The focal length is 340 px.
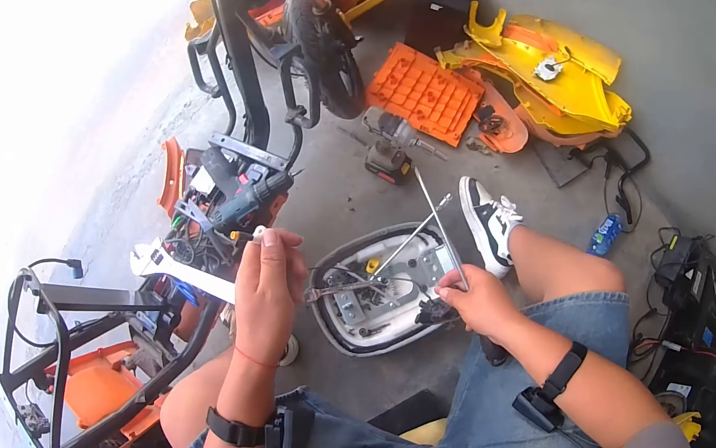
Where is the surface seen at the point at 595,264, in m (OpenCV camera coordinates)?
(0.349, 0.056, 0.415)

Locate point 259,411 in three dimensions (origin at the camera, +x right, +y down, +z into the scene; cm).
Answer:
(-9.9, 17.6, 28.1)

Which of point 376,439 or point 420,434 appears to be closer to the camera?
point 376,439

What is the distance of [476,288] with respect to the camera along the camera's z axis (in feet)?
1.386

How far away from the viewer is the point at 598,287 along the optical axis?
37.0 centimetres

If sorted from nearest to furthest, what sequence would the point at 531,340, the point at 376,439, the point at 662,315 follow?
the point at 531,340 < the point at 376,439 < the point at 662,315

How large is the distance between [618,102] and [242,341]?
1.102 meters

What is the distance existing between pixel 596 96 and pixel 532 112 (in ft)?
0.710

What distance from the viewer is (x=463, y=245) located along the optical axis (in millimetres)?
904

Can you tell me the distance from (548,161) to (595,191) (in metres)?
0.252

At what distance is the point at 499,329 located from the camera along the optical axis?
1.249ft

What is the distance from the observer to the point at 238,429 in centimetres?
27.4

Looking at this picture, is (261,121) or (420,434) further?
(261,121)

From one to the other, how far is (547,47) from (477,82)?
273 millimetres

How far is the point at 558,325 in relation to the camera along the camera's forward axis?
1.311ft

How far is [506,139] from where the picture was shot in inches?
37.56

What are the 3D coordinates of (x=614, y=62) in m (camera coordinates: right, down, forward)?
(0.696, -0.475, 0.677)

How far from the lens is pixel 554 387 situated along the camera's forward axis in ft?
1.043

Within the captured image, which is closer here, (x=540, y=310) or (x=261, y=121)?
(x=540, y=310)

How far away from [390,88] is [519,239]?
59.5 centimetres

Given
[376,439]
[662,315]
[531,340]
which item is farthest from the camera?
[662,315]

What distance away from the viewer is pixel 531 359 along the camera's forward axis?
34.6 centimetres

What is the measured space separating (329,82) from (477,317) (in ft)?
1.961
